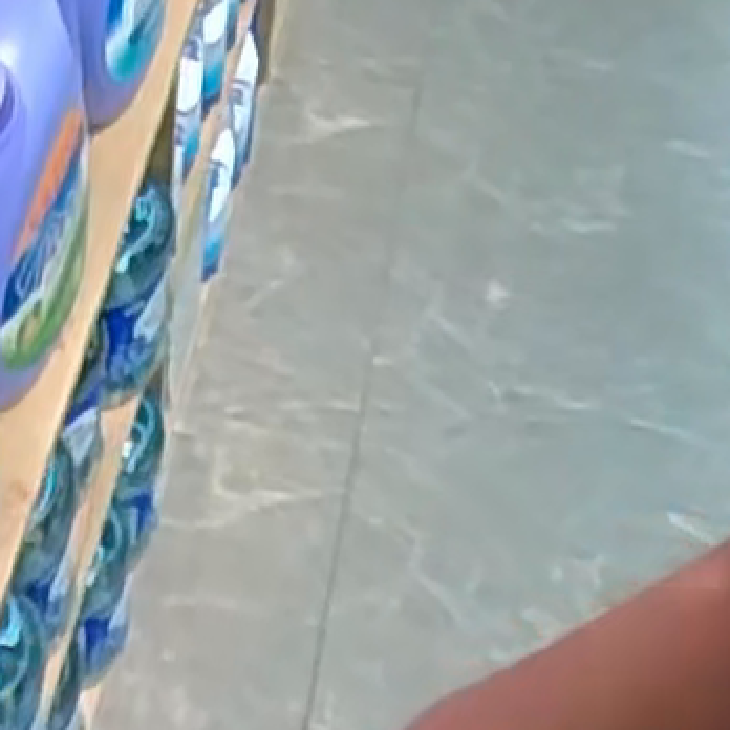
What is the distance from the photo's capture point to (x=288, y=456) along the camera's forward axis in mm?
1976

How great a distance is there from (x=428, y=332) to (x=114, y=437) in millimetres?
825

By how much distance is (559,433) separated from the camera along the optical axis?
6.754ft

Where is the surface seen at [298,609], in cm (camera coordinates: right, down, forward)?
(-7.9, 28.0, 186.1)

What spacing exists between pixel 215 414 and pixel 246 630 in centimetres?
29.8

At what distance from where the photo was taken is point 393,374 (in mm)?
2083

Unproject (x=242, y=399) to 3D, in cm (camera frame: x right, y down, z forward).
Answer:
(-15.9, 4.4, 203.0)

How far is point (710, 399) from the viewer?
2145mm

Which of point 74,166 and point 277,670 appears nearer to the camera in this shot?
point 74,166

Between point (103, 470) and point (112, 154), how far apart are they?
11.62 inches

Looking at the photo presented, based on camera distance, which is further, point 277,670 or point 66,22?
point 277,670

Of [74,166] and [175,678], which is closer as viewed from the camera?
[74,166]

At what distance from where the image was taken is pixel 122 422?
1425 mm

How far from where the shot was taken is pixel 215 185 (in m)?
1.884

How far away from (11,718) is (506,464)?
104.1 centimetres

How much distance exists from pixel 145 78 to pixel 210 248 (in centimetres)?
74.3

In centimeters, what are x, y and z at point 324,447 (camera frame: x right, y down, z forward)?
(-5.2, 10.1, 198.1)

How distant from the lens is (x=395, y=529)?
76.65 inches

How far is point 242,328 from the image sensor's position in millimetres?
2109

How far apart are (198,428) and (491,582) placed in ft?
1.325

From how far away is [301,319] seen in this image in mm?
2148
